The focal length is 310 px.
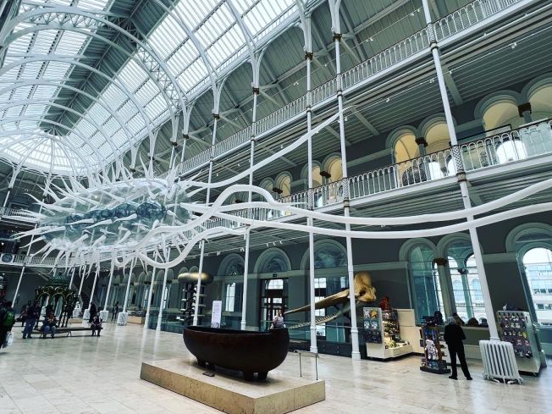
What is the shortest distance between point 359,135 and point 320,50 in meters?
3.93

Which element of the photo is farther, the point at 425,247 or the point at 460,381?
the point at 425,247

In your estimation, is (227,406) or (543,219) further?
(543,219)

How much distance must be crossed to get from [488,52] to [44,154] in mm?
31572

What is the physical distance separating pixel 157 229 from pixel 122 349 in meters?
8.37

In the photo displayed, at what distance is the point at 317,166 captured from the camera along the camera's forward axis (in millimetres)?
13942

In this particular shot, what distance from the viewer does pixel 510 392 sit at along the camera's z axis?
526 centimetres

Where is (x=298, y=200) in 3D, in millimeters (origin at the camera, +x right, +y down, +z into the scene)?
(860, -265, 12202)

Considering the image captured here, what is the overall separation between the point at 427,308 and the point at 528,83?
24.6 feet

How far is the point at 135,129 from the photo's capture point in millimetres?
21131

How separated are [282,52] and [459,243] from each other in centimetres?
1068

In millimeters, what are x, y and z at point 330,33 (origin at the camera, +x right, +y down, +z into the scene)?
(2210, -7100, 12719)

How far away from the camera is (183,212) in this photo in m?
2.86

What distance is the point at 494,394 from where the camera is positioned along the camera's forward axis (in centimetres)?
509

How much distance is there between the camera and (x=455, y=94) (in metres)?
10.2

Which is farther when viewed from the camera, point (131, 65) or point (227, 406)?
point (131, 65)

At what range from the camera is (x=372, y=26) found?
1185 cm

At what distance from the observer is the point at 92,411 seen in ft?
12.0

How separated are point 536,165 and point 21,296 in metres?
33.6

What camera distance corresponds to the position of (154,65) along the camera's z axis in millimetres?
17106

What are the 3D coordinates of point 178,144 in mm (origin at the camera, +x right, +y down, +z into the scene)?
(-6202, -3949, 19327)

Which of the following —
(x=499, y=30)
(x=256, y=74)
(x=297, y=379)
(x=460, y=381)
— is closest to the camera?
(x=297, y=379)

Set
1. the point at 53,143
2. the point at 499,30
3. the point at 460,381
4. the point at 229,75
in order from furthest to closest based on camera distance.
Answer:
the point at 53,143, the point at 229,75, the point at 499,30, the point at 460,381
